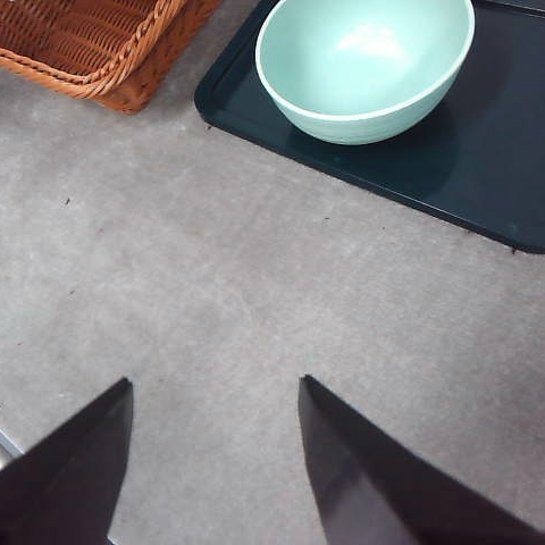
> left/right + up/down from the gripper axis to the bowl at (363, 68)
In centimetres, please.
10.1 centimetres to the right and 7.4 centimetres up.
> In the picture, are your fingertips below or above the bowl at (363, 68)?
Below.
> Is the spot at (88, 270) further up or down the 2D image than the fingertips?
Up.
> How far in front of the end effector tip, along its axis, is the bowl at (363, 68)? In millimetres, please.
268 millimetres.
